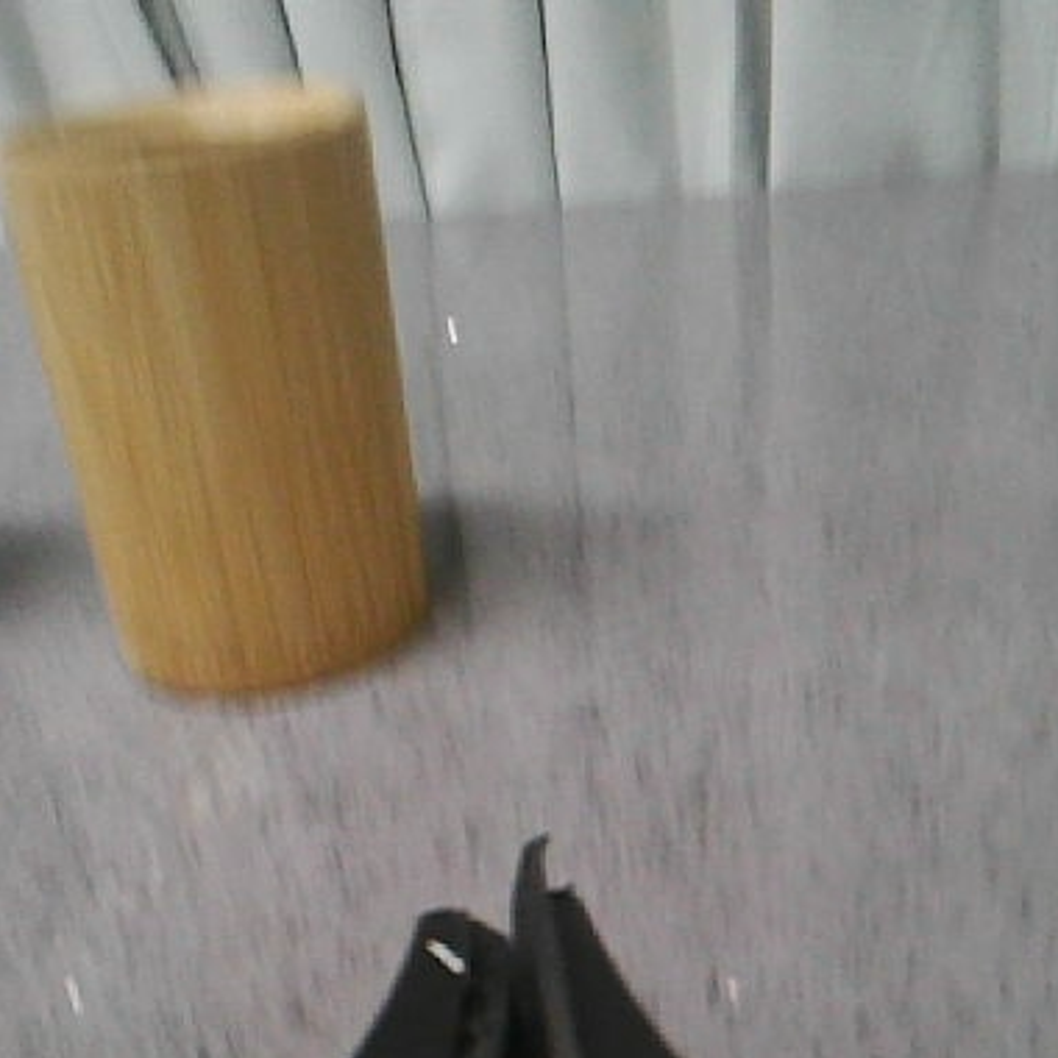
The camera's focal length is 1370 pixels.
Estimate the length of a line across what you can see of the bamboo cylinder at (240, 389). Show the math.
Physical span ≈ 7.6 cm
Opposite edges: (60, 416), (396, 366)
Span in the image = √((396 − 60)² + (416 − 366)²) = 340 px
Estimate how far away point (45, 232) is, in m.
0.280
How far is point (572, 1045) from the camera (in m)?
0.088
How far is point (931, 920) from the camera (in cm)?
24.0
